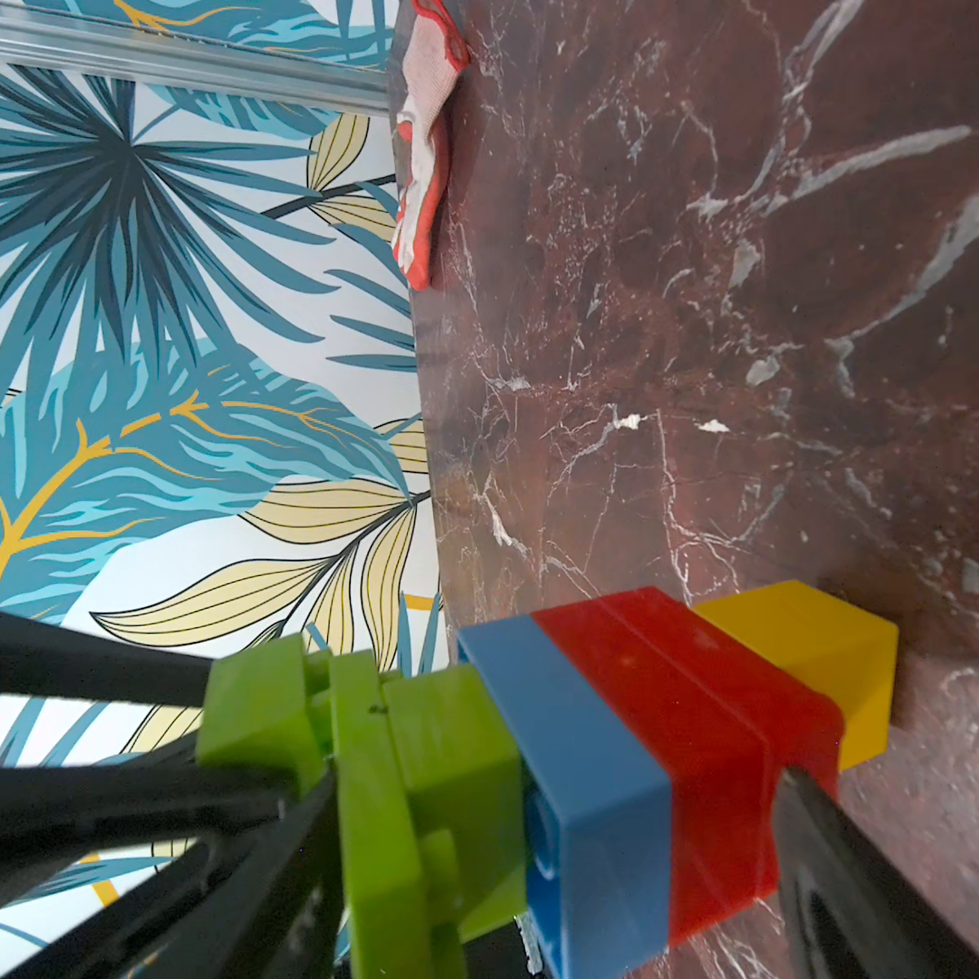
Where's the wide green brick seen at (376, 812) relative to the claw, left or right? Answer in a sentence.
Compared with the jaws, the wide green brick seen at (376, 812) is off to the left.
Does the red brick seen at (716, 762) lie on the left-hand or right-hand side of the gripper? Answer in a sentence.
In this image, the red brick seen at (716, 762) sits on the gripper's right.
